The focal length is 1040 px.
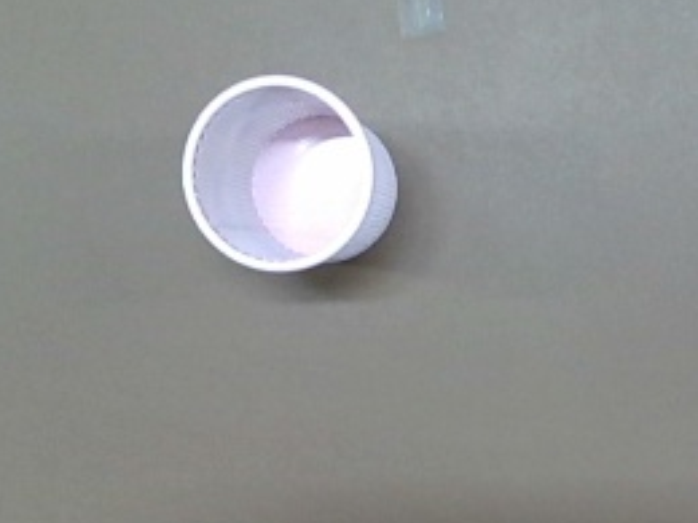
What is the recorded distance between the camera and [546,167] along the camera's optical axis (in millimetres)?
563

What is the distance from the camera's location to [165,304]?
0.607 m

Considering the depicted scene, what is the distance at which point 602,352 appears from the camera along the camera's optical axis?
561mm

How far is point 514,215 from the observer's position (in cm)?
56.7

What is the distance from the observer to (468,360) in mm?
576

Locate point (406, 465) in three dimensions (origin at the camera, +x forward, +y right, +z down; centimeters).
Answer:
(58.5, 3.3, 11.6)

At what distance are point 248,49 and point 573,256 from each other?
0.683ft

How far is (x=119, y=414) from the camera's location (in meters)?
0.616

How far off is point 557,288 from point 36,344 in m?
0.299

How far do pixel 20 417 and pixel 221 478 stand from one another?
12.2 centimetres

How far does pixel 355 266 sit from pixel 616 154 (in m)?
0.155

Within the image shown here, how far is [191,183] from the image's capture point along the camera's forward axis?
0.514 metres

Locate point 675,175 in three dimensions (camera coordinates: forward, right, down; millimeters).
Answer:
(550, 175, -46)

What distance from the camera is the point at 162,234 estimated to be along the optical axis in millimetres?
605

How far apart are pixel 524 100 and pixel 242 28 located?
157 mm

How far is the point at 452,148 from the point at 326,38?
89mm

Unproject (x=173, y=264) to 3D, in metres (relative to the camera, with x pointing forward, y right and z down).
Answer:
(0.605, -0.096, 0.003)

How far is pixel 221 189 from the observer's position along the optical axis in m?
0.543
